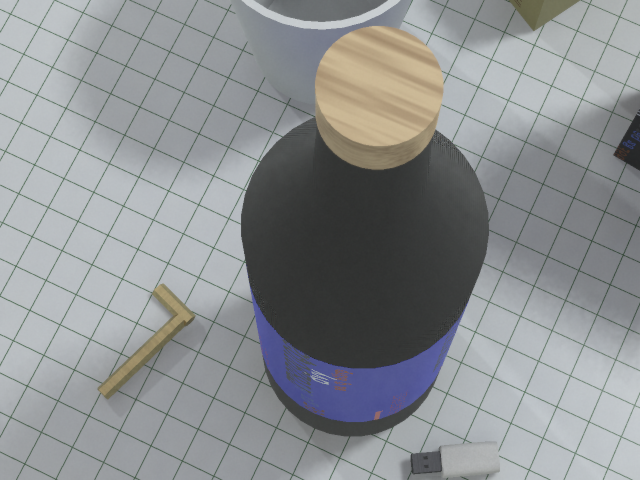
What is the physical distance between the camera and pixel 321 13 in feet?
2.236

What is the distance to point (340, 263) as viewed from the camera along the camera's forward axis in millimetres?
426

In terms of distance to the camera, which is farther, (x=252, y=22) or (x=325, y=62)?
(x=252, y=22)

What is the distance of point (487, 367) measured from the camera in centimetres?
64.2

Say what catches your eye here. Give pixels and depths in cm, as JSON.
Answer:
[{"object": "hex key", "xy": [153, 342], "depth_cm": 63.9}, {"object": "plug", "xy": [458, 460], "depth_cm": 62.1}]

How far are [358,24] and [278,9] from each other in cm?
12.5

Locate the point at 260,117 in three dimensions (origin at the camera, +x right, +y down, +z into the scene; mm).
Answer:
(-26, -54, 672)

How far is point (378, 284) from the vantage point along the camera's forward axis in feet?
1.417

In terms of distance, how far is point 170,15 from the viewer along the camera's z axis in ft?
2.249

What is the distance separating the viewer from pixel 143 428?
63.5 centimetres

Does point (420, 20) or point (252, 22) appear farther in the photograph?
point (420, 20)

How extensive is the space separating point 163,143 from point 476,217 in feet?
0.810

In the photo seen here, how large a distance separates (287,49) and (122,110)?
109 millimetres

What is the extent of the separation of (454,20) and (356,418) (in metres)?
0.199

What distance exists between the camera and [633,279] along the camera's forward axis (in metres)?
0.653

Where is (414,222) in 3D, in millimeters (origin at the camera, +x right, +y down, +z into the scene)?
(26, -5, 417)

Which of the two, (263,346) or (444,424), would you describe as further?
(444,424)

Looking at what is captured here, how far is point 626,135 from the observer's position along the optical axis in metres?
0.641
